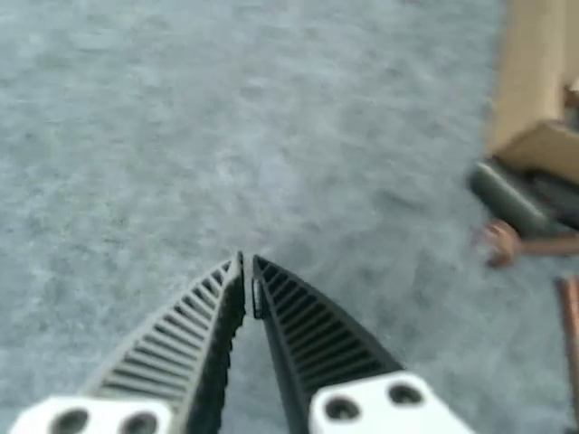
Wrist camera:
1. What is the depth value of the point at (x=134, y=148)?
0.169m.
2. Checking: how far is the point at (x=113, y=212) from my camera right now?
0.160m.
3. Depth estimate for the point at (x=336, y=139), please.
0.180m.
